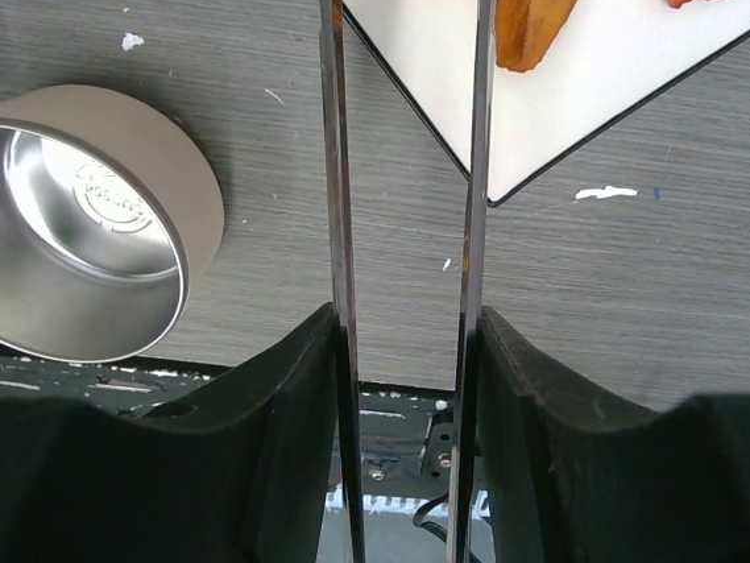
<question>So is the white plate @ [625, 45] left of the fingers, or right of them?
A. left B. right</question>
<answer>B</answer>
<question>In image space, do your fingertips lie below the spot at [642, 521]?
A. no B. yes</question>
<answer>A</answer>
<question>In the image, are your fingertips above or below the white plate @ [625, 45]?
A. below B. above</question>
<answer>A</answer>
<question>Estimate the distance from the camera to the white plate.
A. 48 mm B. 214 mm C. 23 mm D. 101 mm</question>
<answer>B</answer>
